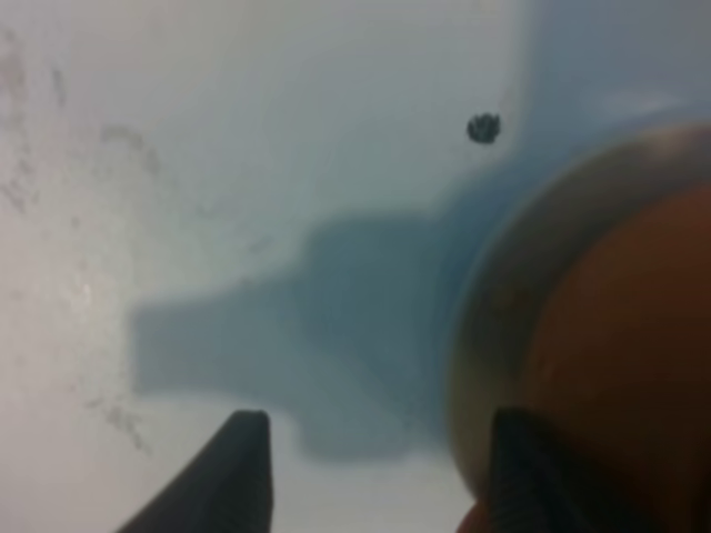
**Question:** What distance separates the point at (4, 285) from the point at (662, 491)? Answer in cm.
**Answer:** 13.1 cm

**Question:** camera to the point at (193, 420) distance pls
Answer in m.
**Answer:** 0.157 m

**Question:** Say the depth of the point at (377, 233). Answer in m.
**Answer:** 0.150 m

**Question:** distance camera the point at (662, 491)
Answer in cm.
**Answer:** 9.4 cm

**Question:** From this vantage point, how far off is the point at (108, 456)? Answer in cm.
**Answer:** 9.8 cm

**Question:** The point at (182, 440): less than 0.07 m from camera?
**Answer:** No

